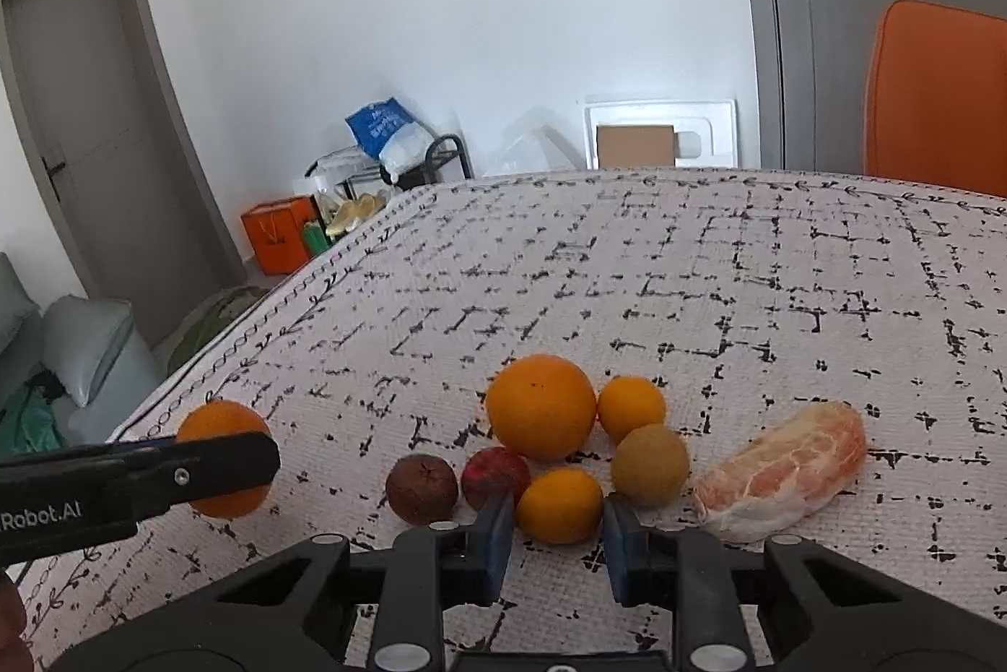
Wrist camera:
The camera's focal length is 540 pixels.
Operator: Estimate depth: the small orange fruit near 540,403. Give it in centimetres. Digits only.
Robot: 17.8
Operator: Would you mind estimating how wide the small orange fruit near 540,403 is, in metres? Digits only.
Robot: 0.038
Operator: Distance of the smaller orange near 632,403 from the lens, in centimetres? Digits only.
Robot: 18.4
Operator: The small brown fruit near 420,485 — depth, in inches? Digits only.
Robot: 6.9
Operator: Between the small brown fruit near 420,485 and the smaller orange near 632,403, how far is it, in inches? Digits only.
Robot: 3.1
